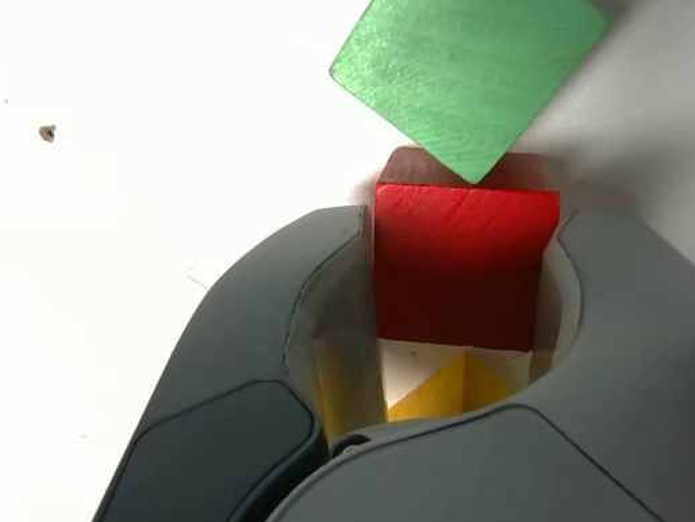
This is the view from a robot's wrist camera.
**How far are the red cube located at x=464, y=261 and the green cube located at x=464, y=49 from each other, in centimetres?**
4.4 centimetres

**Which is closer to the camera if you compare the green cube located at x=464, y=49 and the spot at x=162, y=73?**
The green cube located at x=464, y=49

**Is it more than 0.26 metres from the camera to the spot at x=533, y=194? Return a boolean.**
False

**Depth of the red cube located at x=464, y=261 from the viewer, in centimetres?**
11.5 centimetres

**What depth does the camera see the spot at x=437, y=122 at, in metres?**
0.112 metres

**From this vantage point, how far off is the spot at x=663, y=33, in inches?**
5.0 inches

